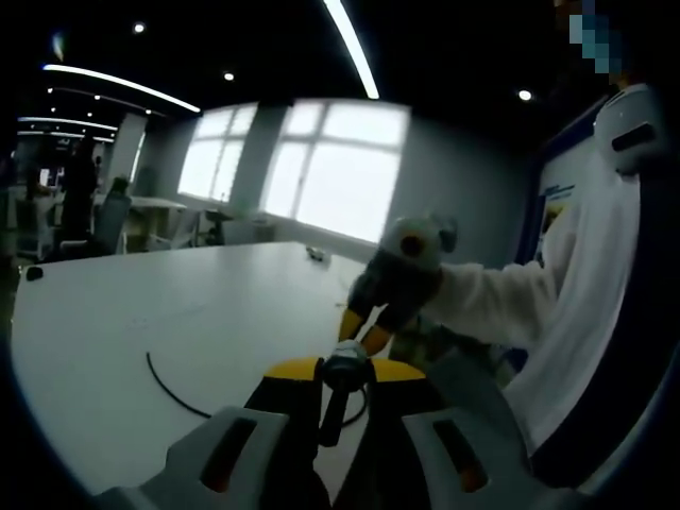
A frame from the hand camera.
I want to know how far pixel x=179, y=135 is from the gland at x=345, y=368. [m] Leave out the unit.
5.23
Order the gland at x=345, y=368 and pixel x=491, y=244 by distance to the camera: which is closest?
gland at x=345, y=368
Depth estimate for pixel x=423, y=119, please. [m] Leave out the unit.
2.11
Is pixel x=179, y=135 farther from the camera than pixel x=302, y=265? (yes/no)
yes
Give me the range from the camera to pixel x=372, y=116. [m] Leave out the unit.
2.31
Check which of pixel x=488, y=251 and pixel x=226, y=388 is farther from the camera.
pixel x=488, y=251
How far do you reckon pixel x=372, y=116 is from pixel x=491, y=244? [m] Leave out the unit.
2.02
